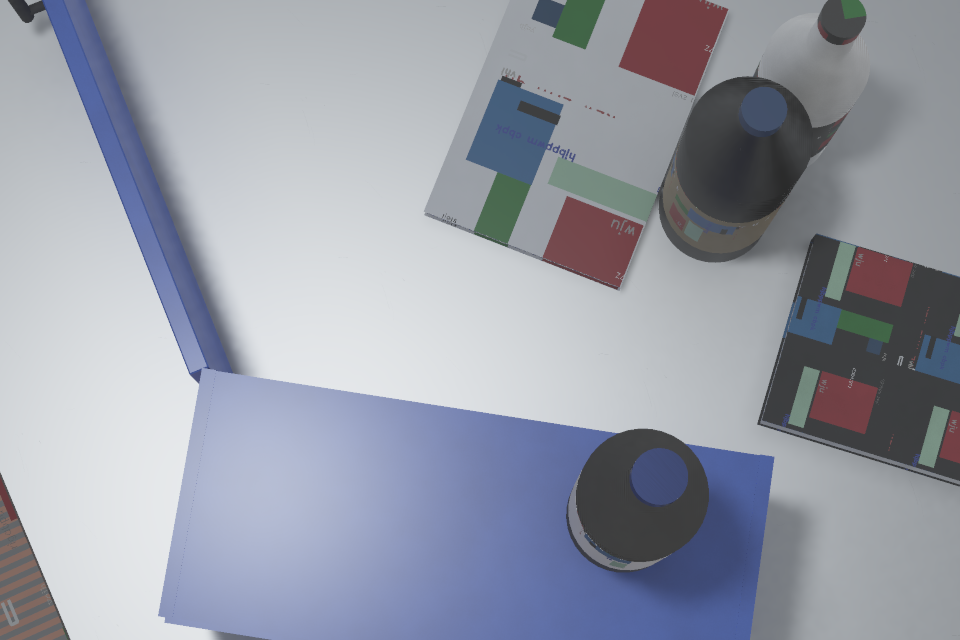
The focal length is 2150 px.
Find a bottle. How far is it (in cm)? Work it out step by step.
Pixel: (734, 168)
Edge pixels: (679, 143), (786, 196)
Size in pixels = √((786 - 679)² + (196 - 143)²) = 119 px
True size ≈ 8.3 cm
Distance = focal length · true size / size in pixels = 2150 · 8.3 / 119 = 150.0 cm
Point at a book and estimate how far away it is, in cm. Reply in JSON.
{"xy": [576, 128], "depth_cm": 170.8}
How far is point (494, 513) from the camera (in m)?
1.432
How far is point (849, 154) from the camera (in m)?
1.720
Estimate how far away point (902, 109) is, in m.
1.726
